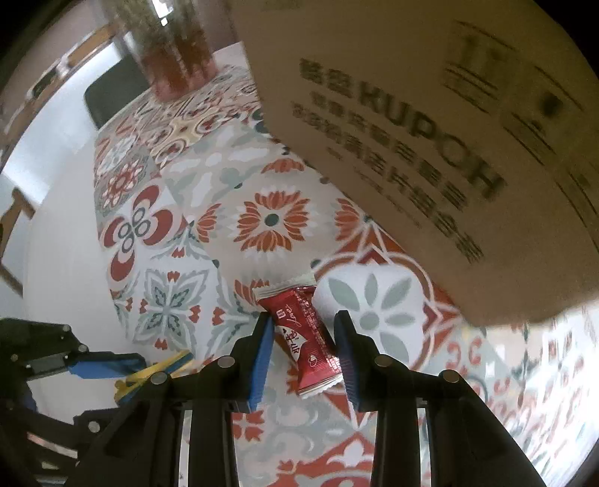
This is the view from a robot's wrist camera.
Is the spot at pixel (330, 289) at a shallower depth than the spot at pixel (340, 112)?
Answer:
no
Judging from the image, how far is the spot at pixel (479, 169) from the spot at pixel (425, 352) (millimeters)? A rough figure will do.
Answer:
108 millimetres
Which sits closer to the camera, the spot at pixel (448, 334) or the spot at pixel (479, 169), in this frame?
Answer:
the spot at pixel (479, 169)
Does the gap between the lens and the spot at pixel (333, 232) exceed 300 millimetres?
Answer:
no
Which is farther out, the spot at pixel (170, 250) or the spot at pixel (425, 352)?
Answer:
the spot at pixel (170, 250)
